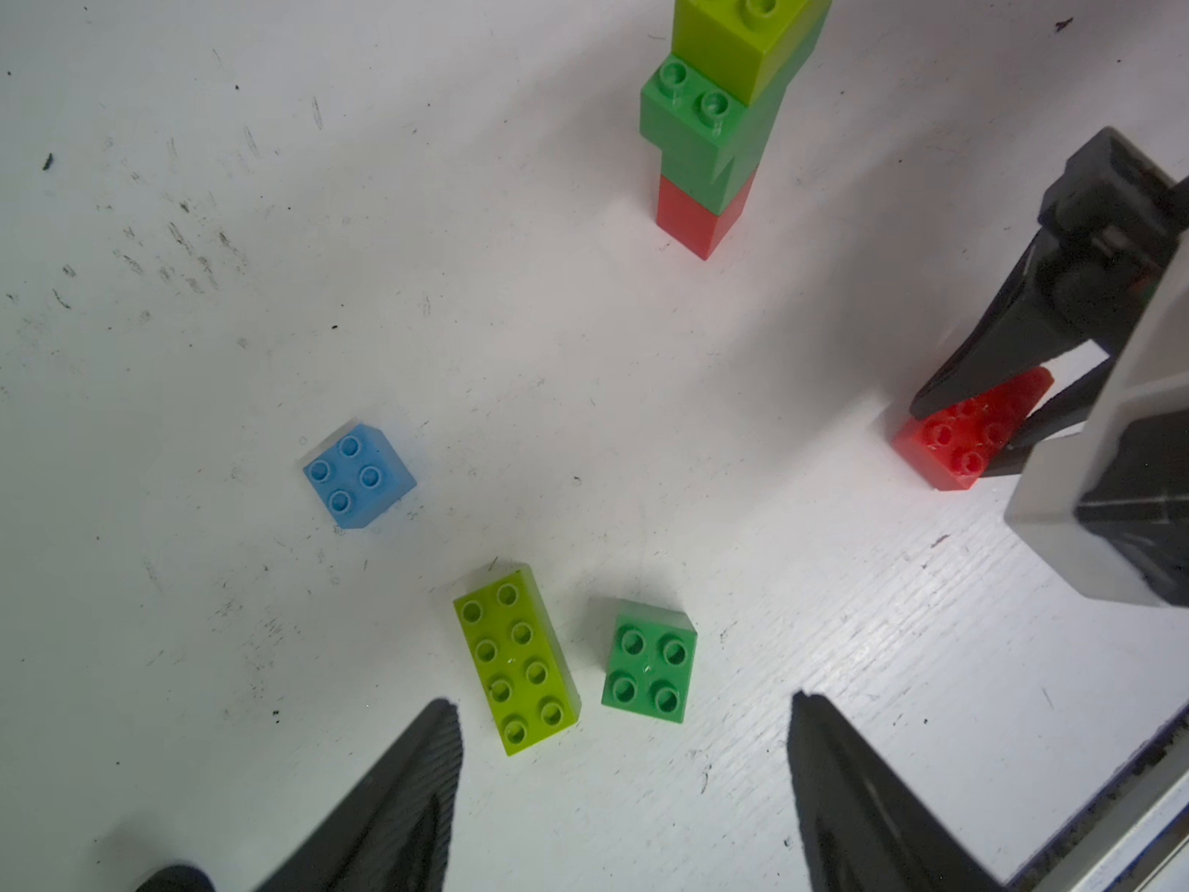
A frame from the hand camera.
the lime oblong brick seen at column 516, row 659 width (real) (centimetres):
3.6
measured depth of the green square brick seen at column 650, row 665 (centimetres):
19.0
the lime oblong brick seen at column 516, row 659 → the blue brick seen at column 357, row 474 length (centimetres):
10.3
